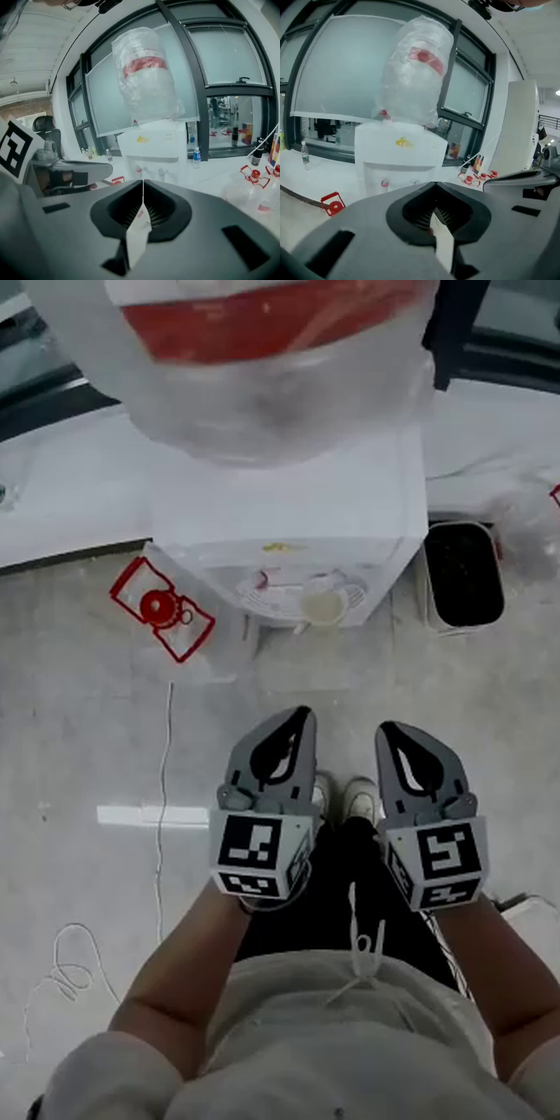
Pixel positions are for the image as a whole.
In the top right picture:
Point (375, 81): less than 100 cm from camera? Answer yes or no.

Yes

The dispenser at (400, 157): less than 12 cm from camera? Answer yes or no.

No

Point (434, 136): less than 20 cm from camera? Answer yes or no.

No

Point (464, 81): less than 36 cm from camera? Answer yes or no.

No

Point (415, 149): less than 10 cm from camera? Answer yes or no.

No

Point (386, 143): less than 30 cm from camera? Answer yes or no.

Yes

